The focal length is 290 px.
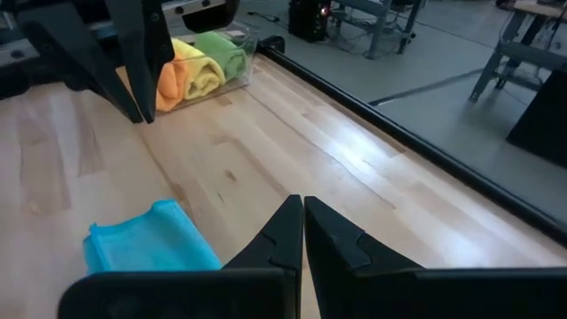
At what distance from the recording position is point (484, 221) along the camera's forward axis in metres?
0.361

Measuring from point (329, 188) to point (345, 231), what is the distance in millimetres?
308

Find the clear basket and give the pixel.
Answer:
[250, 39]

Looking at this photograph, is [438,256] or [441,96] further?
[441,96]

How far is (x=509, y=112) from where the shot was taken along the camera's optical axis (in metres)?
2.578

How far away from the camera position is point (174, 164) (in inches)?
15.20

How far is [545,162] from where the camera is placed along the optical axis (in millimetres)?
2039

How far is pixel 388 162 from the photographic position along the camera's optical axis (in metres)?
0.438

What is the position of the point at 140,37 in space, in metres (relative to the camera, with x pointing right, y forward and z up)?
(-0.084, 0.169, 0.071)

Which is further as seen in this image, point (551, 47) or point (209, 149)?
point (551, 47)

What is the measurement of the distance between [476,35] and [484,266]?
4802mm

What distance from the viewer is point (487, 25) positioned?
440.5cm

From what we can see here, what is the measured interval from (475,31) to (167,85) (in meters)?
5.035

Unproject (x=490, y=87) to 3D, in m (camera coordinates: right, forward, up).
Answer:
(2.103, 2.946, 0.729)

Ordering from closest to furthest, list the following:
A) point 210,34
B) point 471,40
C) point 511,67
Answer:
point 210,34
point 511,67
point 471,40

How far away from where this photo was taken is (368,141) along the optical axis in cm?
47.6

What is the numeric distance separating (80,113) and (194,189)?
0.842 ft

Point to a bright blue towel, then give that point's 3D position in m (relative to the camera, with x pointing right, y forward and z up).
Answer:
(150,242), at (-0.128, 0.280, -0.080)

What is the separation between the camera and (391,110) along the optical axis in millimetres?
2413
